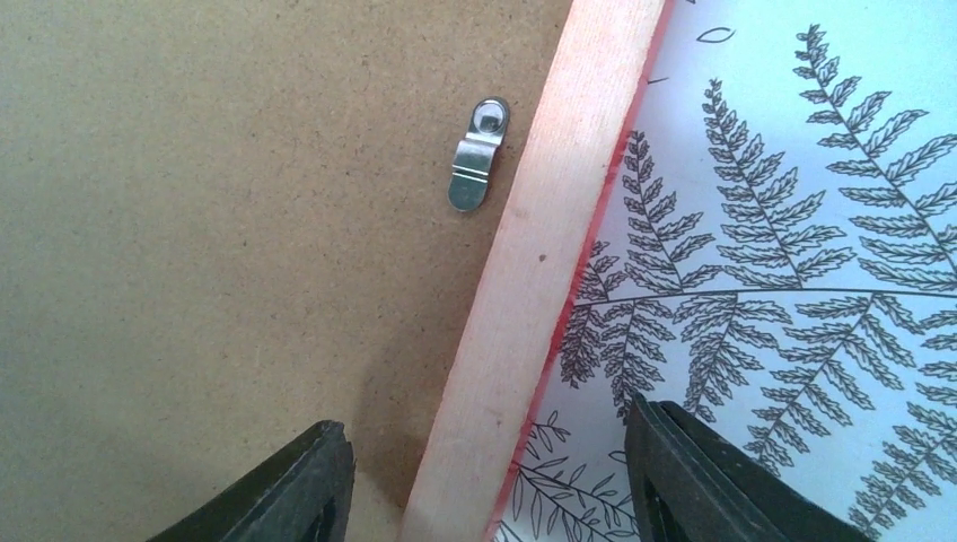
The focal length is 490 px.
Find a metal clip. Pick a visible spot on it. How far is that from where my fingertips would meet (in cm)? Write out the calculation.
Where the fingertips would meet: at (490, 447), depth ≈ 9.5 cm
Metal clip: at (480, 143), depth ≈ 9.6 cm
Ahead = object depth − fingertip depth = 9.6 − 9.5 = 0.1 cm
Right of the fingertips ≈ -0.2 cm
Down from the fingertips ≈ -6.0 cm
Total distance = √(ahead² + right² + down²) = √(0.1² + (-0.2)² + (-6.0)²) = 6.0 cm
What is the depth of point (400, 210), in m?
0.101
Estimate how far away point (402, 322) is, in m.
0.100
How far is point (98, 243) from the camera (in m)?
0.122
